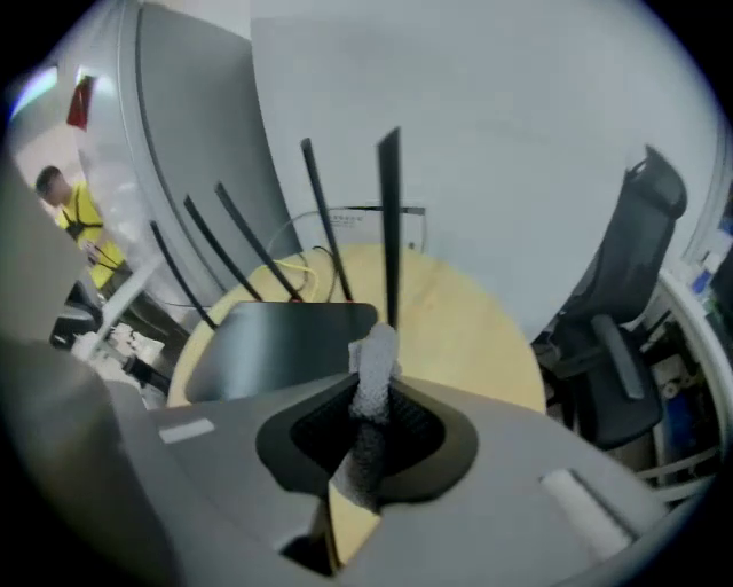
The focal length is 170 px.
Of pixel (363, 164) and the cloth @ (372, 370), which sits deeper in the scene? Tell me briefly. Given pixel (363, 164) and the cloth @ (372, 370), the farther one from the lens is pixel (363, 164).
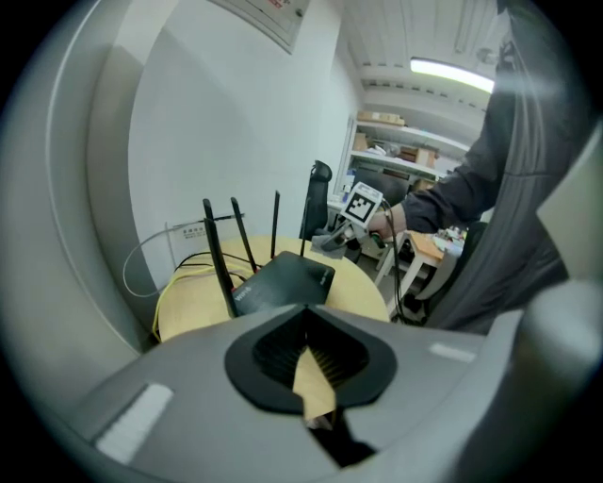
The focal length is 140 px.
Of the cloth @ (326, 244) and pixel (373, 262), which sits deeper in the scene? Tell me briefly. Given the cloth @ (326, 244) and pixel (373, 262), the farther one from the lens is pixel (373, 262).
